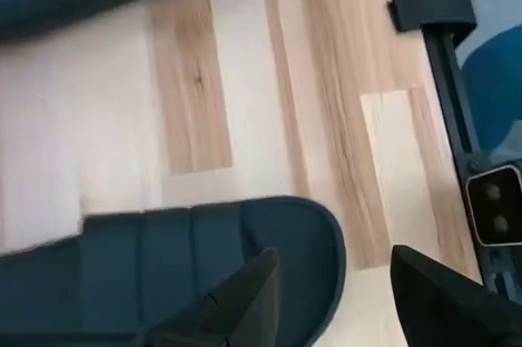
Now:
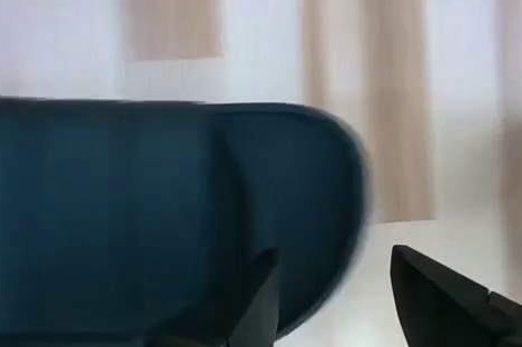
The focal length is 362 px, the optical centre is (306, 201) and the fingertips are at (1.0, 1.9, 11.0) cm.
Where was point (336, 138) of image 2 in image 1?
[318, 213]
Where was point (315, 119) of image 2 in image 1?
[302, 203]
